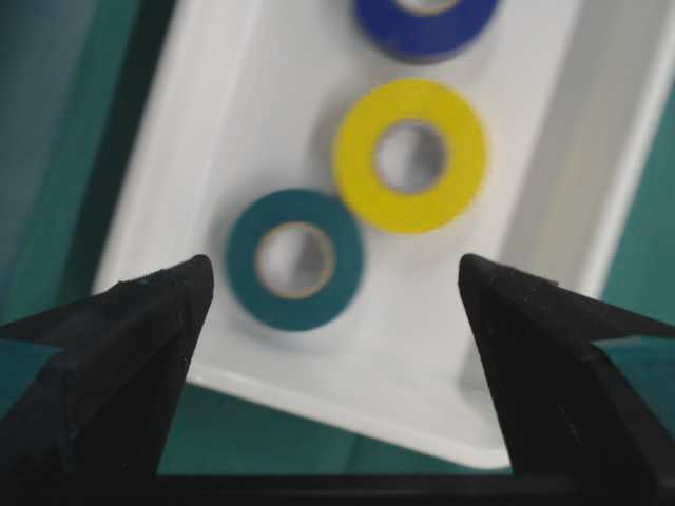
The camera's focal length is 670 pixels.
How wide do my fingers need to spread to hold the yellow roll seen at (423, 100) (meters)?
Probably around 0.073 m.
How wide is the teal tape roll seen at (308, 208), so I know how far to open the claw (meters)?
Looks like 0.068 m.
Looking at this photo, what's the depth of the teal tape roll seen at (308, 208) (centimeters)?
The depth is 33.2 cm.
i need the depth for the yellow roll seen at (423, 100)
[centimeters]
I'd say 32.9 cm.
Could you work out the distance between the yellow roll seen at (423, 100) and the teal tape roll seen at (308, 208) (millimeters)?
Best guess: 77 mm.
